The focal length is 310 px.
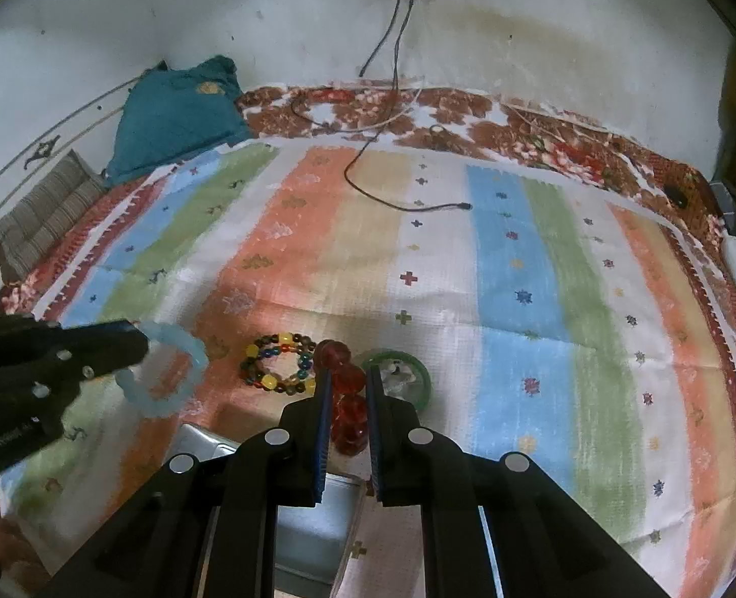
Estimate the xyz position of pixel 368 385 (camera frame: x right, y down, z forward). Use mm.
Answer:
(0, 31, 108)

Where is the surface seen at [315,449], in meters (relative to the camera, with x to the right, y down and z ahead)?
(-0.013, 0.039, 0.074)

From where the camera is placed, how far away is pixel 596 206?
0.497m

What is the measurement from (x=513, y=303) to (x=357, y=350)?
0.187 m

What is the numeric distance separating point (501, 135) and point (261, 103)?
670mm

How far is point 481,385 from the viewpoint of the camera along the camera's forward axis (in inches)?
10.75

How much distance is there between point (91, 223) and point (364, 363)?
2.194ft

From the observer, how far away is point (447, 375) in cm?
28.3

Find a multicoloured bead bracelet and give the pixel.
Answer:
(282, 370)

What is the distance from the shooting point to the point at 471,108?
2.226 feet

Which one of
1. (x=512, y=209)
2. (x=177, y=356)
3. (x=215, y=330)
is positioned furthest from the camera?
(x=512, y=209)

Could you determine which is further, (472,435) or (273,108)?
(273,108)

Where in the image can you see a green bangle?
(400,372)

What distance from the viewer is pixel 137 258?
0.391 meters

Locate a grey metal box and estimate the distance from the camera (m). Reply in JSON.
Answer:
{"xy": [308, 544], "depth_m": 0.185}

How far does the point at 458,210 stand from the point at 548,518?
452mm

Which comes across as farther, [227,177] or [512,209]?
[227,177]

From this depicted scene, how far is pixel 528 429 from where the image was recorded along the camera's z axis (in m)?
0.245

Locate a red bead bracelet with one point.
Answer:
(347, 401)

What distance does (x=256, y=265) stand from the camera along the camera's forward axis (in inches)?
14.76

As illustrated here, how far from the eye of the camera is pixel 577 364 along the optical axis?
0.283 m
